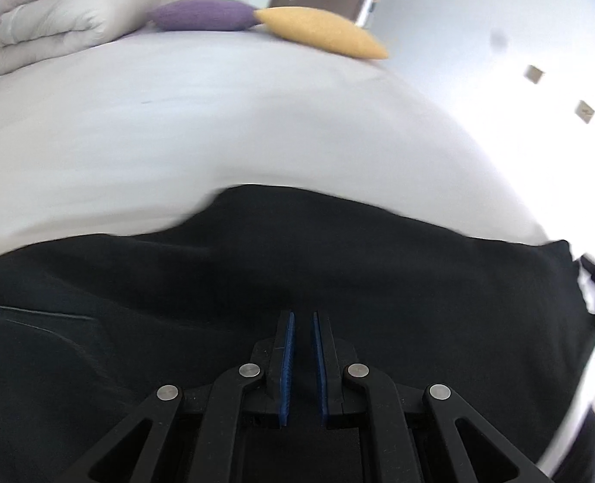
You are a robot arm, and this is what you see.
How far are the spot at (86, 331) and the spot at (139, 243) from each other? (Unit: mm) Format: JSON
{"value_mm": 62}
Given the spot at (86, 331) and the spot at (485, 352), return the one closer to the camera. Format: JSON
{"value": "spot at (86, 331)"}
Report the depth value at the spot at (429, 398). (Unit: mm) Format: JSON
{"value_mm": 59}
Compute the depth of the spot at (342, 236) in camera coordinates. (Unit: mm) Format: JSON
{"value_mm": 176}
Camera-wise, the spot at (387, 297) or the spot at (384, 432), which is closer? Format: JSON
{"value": "spot at (384, 432)"}
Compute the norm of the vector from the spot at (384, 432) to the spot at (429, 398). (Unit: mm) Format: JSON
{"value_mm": 19}
